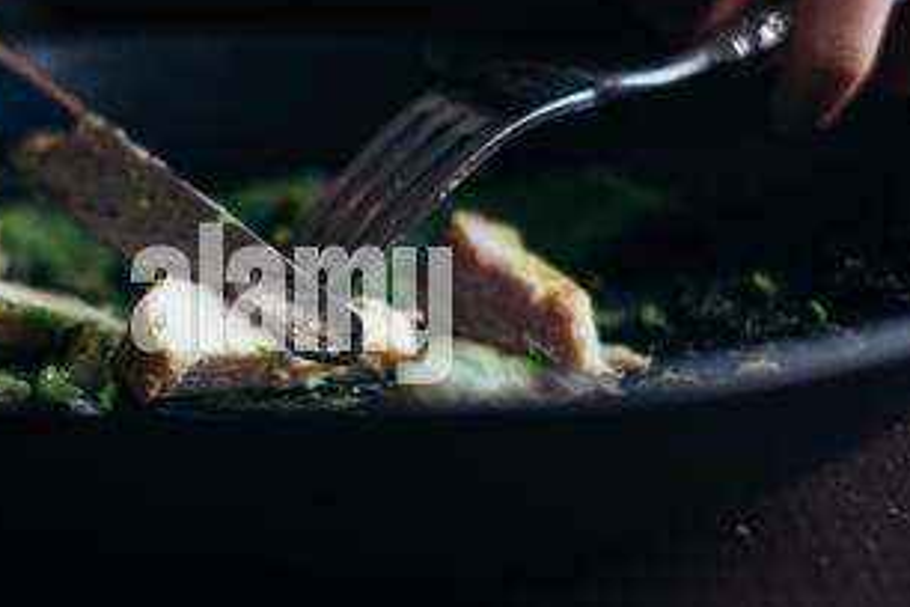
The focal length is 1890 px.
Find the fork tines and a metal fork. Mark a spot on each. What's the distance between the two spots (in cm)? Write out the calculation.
Fork tines: pixel (402, 174), depth: about 41.9 cm
Metal fork: pixel (498, 120), depth: about 41.4 cm
Offset across the image: about 2.3 cm
Depth offset = 41.9 - 41.4 = 0.5 cm
Distance = sqrt(offset across the image^2 + depth offset^2) = sqrt(2.3^2 + 0.5^2) = 2.4 cm
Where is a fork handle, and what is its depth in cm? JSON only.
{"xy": [739, 43], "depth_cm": 44.0}
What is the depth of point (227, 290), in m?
0.408
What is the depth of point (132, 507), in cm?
32.3
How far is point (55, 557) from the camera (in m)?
0.340
